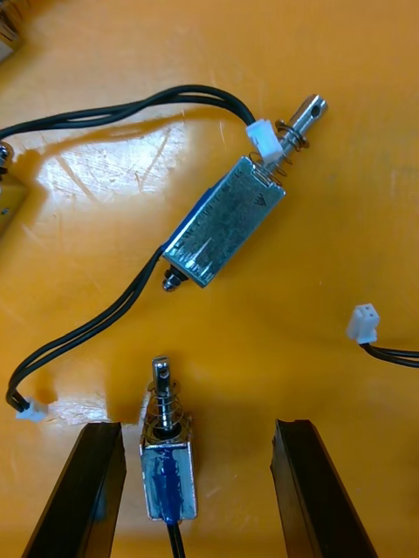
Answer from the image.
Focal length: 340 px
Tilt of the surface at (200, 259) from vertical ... 87 deg
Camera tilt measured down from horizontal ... 74 deg
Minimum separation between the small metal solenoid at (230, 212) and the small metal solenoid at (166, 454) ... 0.8 inches
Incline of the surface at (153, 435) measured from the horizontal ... 55 deg
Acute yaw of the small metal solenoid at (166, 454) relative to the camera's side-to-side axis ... 86 deg
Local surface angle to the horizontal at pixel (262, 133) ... 20 deg
